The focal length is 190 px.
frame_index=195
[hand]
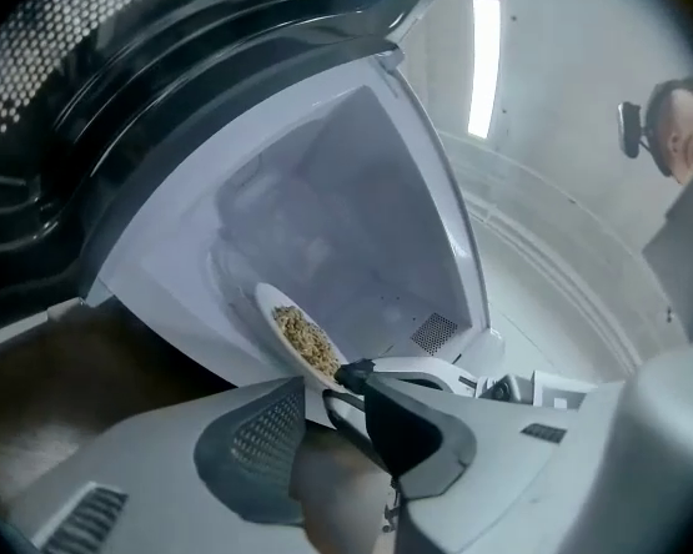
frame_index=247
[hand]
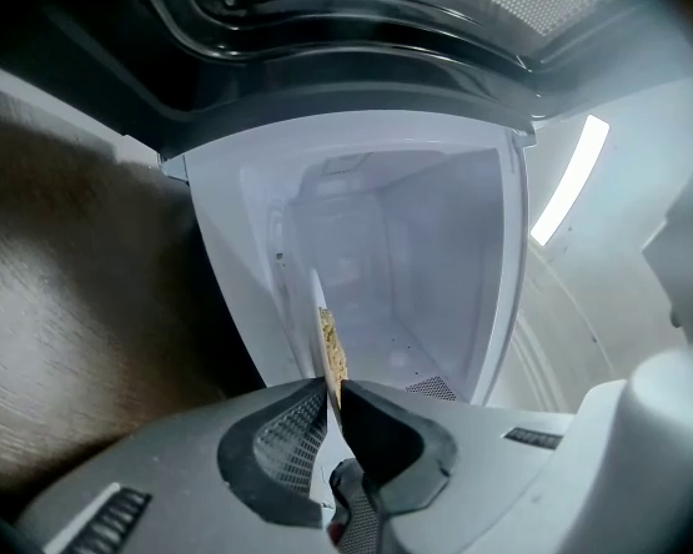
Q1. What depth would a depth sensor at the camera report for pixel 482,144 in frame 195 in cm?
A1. around 168.1 cm

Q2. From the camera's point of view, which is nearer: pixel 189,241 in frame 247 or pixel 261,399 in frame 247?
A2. pixel 261,399 in frame 247

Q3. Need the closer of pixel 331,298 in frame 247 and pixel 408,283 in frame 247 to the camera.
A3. pixel 408,283 in frame 247

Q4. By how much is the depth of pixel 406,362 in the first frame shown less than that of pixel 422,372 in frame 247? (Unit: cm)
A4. 10.7 cm

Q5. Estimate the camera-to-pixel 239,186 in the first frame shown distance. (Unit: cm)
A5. around 23.2 cm

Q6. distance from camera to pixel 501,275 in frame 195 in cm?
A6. around 199.2 cm

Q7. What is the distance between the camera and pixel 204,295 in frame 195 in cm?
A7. around 10.8 cm

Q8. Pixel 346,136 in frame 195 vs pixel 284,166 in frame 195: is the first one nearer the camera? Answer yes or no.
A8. yes

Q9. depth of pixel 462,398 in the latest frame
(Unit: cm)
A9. around 19.8 cm

